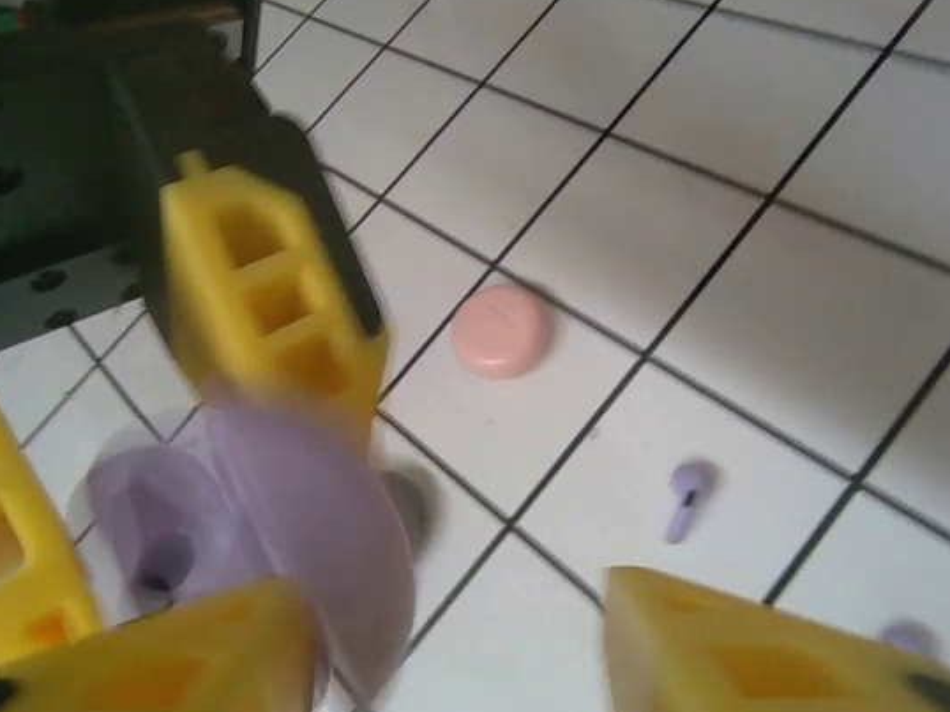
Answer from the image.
(1) whats the distance gripper tips -> the case at pixel <161, 537>
Give it in meters. Reply in plain English.
Solution: Straight-line range from the fingertips to the case at pixel <161, 537>: 0.042 metres.
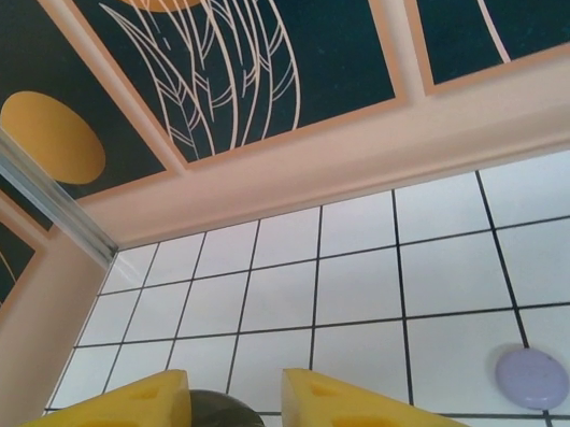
(2) whats the distance gripper tips -> the lilac disc at pixel <530, 376>
Give it in meters. Reply in plain English.
Solution: Straight-line range from the fingertips to the lilac disc at pixel <530, 376>: 0.355 metres.
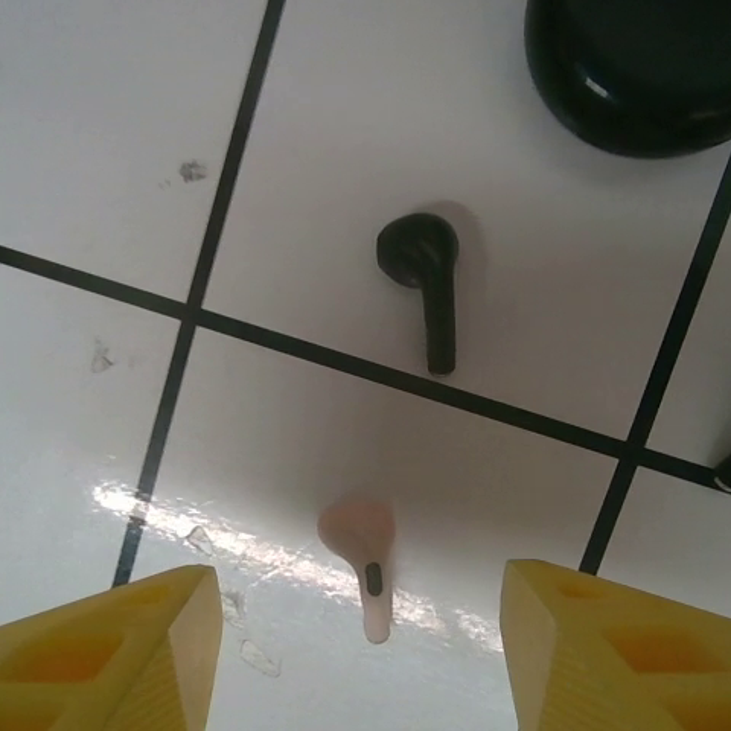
(3) whats the distance gripper tips -> the pink earbud at pixel <364, 559>
Give it in meters. Reply in plain English.
Solution: Straight-line range from the fingertips to the pink earbud at pixel <364, 559>: 0.038 metres.
